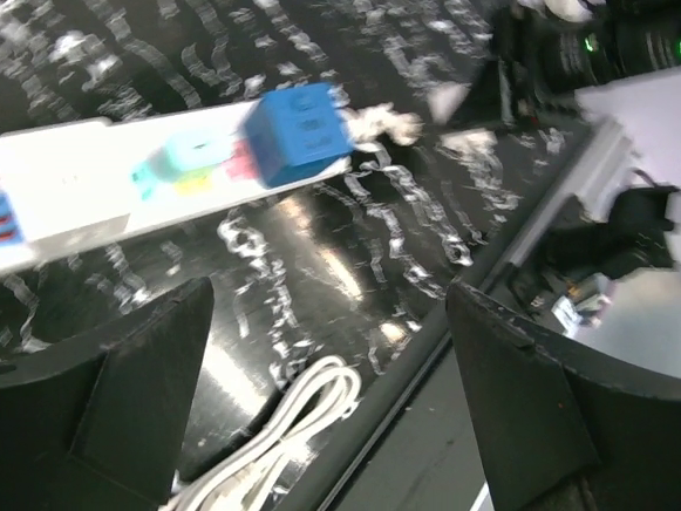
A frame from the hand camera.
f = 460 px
What distance lies between the strip @ x=65, y=183 and the tips of the gripper in cm? Answer in JSON.
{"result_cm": 19.0}
